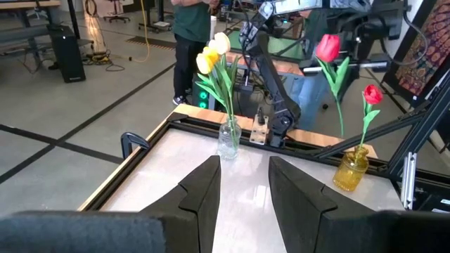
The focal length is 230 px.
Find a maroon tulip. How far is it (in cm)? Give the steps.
Location: (327, 51)
Edge pixels: (326, 61), (330, 35)
Size in the image = √((330 − 326)² + (61 − 35)²) = 26 px
Real size ≈ 5.3 cm
Depth = focal length × real size ÷ size in the image = 230 × 5.3 ÷ 26 = 46.9 cm
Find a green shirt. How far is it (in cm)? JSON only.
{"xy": [193, 17], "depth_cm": 185.0}
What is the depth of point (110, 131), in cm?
222.1
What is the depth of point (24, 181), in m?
1.610
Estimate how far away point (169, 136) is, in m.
0.759
